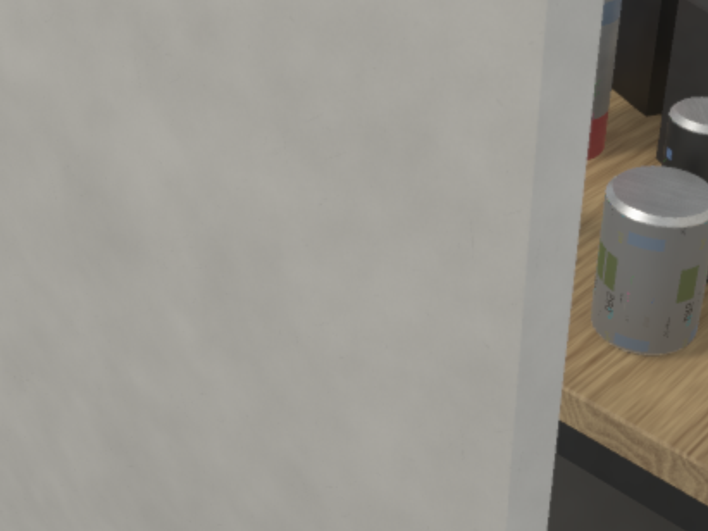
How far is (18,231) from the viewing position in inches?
17.33

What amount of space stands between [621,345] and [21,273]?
40.9 centimetres

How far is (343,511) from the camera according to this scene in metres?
0.34

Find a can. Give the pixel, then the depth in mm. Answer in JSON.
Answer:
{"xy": [653, 259], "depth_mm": 668}

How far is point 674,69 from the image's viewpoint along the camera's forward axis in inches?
34.67

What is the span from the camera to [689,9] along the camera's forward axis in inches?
33.15

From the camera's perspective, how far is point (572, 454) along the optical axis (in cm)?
188.9

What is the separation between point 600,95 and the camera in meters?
0.91

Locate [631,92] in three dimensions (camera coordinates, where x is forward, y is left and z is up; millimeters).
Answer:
(1023, -269, 168)

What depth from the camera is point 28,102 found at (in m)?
0.39

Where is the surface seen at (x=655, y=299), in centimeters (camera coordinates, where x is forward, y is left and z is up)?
(68.4, -19.5, -2.2)

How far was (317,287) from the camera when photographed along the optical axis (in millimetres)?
302
